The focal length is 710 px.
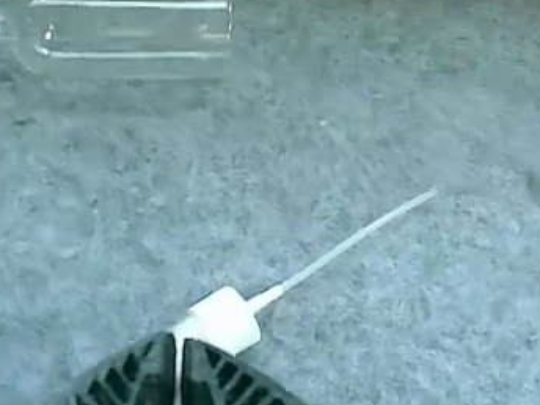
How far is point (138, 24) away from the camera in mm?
341

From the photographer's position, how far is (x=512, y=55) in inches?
14.42

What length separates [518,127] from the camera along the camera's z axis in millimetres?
337

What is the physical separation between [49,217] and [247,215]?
0.08 metres

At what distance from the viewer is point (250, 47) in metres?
0.34

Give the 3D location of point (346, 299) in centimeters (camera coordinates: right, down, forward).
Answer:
(2.9, 3.7, 27.2)

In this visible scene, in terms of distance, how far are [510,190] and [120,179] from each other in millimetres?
168

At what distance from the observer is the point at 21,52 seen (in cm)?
32.0

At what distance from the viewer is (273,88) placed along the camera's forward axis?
33.0cm

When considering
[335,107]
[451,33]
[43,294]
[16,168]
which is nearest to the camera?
[43,294]

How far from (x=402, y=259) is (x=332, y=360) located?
0.05 metres

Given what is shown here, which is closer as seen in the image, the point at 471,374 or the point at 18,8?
the point at 471,374

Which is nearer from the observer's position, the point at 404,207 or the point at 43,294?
the point at 43,294

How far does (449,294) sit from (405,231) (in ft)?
0.10

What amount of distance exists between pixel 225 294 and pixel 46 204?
0.273 ft

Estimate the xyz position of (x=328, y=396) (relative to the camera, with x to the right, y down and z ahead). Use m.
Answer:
(0.021, 0.068, 0.249)

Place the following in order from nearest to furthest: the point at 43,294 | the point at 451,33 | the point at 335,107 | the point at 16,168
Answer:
the point at 43,294 < the point at 16,168 < the point at 335,107 < the point at 451,33

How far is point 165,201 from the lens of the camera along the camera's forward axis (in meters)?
0.28

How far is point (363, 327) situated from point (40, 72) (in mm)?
180

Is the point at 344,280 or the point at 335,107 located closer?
the point at 344,280

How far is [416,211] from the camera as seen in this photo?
30.1cm

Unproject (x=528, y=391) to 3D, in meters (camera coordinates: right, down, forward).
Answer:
(0.093, 0.068, 0.261)

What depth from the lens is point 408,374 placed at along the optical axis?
0.846 ft
